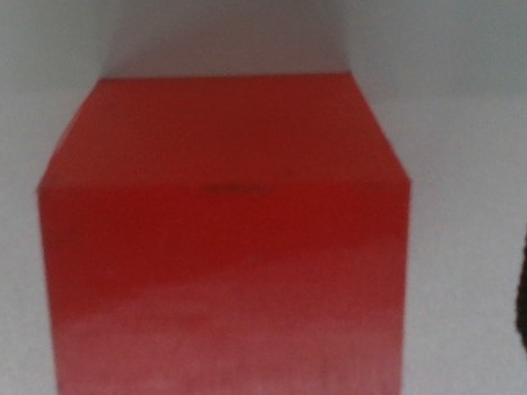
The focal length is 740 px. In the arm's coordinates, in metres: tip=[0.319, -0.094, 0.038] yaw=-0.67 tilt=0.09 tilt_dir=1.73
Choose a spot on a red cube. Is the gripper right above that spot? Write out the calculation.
Red cube: pixel (222, 214)
Where the gripper would land: (228, 282)
Gap right in the picture: about 0.000 m
Gap up in the picture: about 0.018 m
Picture right, in the arm's axes = (cos(yaw), sin(yaw)) = (cos(-0.67), sin(-0.67)) = (0.784, -0.621)
Picture up, in the arm's axes = (-sin(yaw), cos(yaw)) = (0.621, 0.784)
Move = gap right * picture right + gap up * picture up = 0.000 * (0.784, -0.621) + 0.018 * (0.621, 0.784) = (0.011, 0.014) m
Goal = tip + move = (0.319, -0.094) + (0.011, 0.014) = (0.330, -0.080) m
Length of the move = sqrt(0.011^2 + 0.014^2) = 0.018 m
Lined up (within 0.02 m)? 0.018 < 0.02, so yes
